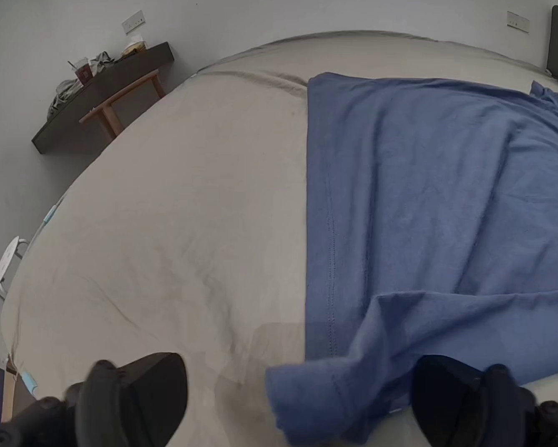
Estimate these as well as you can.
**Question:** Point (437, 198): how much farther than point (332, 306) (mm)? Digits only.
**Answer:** 29

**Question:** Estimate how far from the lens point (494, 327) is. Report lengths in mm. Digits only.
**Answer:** 84

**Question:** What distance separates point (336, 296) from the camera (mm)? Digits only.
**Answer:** 130

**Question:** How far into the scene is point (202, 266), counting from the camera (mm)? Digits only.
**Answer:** 176

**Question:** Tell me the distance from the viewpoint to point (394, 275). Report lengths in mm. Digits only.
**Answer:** 128

